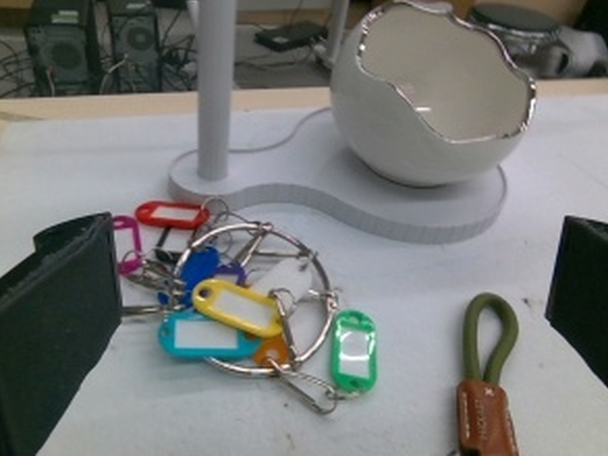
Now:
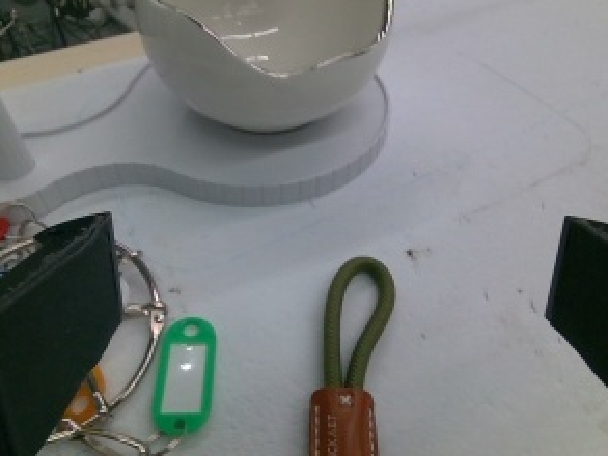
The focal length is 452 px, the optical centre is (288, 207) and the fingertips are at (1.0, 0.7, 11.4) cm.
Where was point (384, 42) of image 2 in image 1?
[524, 132]
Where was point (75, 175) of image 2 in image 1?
[261, 186]
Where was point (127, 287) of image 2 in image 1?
[310, 277]
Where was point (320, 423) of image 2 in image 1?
[468, 405]
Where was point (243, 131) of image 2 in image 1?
[390, 181]
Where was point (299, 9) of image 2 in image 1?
[448, 96]
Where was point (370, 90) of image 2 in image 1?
[492, 170]
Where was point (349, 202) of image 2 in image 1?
[472, 252]
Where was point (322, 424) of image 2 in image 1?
[470, 405]
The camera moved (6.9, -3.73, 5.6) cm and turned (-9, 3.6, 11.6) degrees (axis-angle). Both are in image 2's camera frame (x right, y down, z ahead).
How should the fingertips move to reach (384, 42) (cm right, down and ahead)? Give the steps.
Same point in image 1: (524, 132)
Lens distortion: small
Corrected for the turn = (524, 132) rotated by (9, -3.6, -11.6) degrees = (472, 16)
Parallax in x = 472 - 384 = 88 px
Pixels from centre = 472 - 288 = 184 px
Depth = (focal length * move right - pixels from centre * move ahead) / parallax = (452 * 6.9 - 184 * 5.6) / 88 = (3118.8 - 1030.4) / 88 = 2088.4 / 88 = 23.7 cm
Right of the camera = (x - centre x) * depth / focal length = (384 - 288) * 23.7 / 452 = 5.0 cm
Down from the camera = (y - centre y) * depth / focal length = (42 - 207) * 23.7 / 452 = -8.7 cm
Offset = (right, down, depth) - fingertips = (5.0, -8.7, 23.7) - (1.0, 0.7, 11.4) = (4.0, -9.4, 12.3) cm
Between the fingers? no
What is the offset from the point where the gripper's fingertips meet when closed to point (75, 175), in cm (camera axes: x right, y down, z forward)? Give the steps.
Same point in image 1: (261, 186)
Lens distortion: small
Corrected for the turn = (261, 186) rotated by (9, -3.6, -11.6) degrees = (221, 123)
Parallax in x = 221 - 75 = 146 px
Pixels from centre = 221 - 288 = -67 px
Depth = (focal length * move right - pixels from centre * move ahead) / parallax = (452 * 6.9 - (-67) * 5.6) / 146 = (3118.8 - (-375.2)) / 146 = 3494 / 146 = 23.9 cm
Right of the camera = (x - centre x) * depth / focal length = (75 - 288) * 23.9 / 452 = -11.3 cm
Down from the camera = (y - centre y) * depth / focal length = (175 - 207) * 23.9 / 452 = -1.7 cm
Offset = (right, down, depth) - fingertips = (-11.3, -1.7, 23.9) - (1.0, 0.7, 11.4) = (-12.3, -2.4, 12.5) cm
Between the fingers? no
